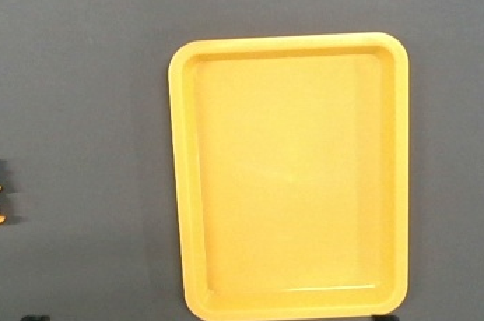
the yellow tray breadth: 266 millimeters
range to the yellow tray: 637 millimeters
